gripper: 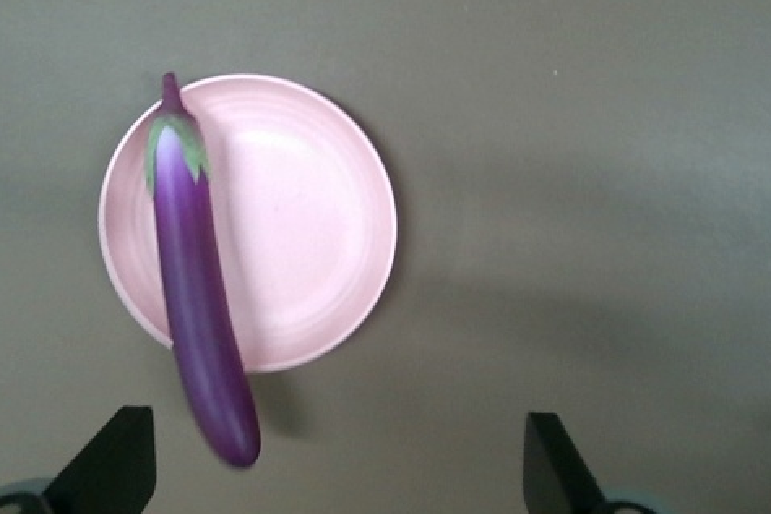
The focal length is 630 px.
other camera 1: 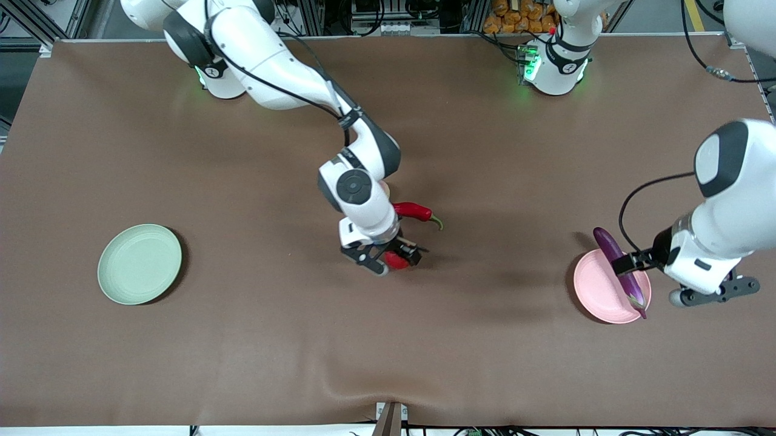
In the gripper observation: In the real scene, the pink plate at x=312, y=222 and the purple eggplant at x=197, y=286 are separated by 88 mm, point to point.
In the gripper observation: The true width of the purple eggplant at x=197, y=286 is 36 mm.
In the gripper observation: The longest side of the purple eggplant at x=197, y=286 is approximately 230 mm.
